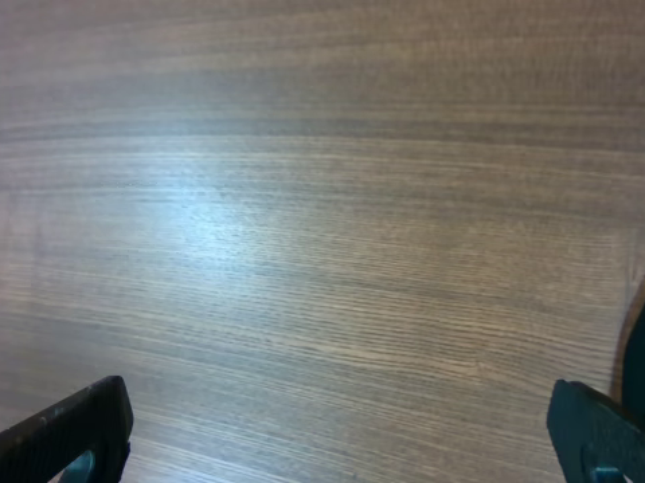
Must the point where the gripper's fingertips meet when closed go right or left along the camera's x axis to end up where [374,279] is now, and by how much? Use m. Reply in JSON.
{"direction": "right", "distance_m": 0.029}

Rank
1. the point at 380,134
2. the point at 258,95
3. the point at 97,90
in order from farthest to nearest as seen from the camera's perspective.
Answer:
the point at 97,90 → the point at 258,95 → the point at 380,134

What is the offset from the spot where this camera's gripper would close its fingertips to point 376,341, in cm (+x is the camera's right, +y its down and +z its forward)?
(3.0, 3.0, 18.5)

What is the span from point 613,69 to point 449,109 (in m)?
0.097

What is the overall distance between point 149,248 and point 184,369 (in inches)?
3.77

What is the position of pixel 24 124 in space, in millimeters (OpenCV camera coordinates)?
(-263, -104, 399)

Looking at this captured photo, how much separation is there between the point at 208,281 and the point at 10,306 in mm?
195

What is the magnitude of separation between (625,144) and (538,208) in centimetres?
6.1

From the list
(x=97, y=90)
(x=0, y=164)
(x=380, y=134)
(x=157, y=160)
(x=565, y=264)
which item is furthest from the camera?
(x=0, y=164)

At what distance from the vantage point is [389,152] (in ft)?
0.943

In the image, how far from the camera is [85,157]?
37.3 centimetres

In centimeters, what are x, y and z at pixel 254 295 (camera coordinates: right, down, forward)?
(-4.7, 3.8, 31.1)

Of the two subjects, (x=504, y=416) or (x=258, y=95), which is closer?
(x=504, y=416)

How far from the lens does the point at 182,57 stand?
349 millimetres

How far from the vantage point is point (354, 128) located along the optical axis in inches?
11.68

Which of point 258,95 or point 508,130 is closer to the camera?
point 508,130

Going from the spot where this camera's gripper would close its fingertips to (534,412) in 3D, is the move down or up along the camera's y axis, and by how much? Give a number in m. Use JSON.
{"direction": "down", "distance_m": 0.066}

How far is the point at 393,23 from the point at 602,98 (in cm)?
14.2

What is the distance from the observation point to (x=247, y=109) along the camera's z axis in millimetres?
326

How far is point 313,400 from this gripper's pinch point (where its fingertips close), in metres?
0.209

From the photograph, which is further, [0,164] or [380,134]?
[0,164]

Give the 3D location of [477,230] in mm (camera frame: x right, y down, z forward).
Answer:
(97, -7, 265)

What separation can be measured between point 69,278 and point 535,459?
365 millimetres

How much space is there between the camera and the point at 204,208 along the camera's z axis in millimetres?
330

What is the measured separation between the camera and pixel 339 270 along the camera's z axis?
29.2cm

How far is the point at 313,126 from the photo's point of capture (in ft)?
1.006

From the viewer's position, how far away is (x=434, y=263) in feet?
0.892
